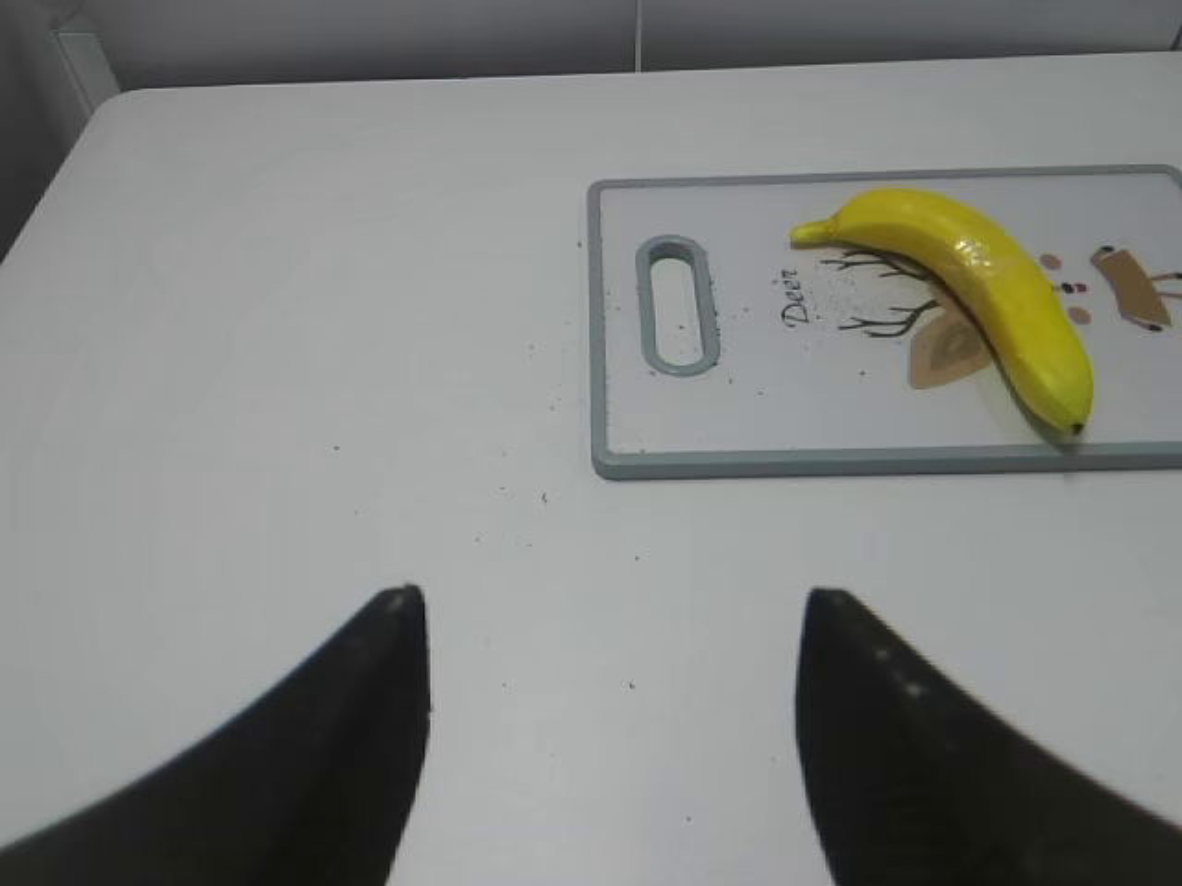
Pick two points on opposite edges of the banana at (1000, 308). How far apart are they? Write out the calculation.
Physical size ≈ 15.9 cm
Edge pixels: (848, 201), (1090, 371)
Size in pixels = sqrt((1090 - 848)^2 + (371 - 201)^2) = 296 px
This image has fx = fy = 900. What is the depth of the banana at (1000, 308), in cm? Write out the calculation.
Depth = focal length * physical size / size in pixels = 900 * 15.9 / 296 = 48.3 cm
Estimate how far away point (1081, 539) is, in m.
0.394
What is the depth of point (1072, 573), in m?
0.383
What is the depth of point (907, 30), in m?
0.669
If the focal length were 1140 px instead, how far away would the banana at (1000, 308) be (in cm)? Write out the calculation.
Depth = focal length * physical size / size in pixels = 1140 * 15.9 / 296 = 61.2 cm
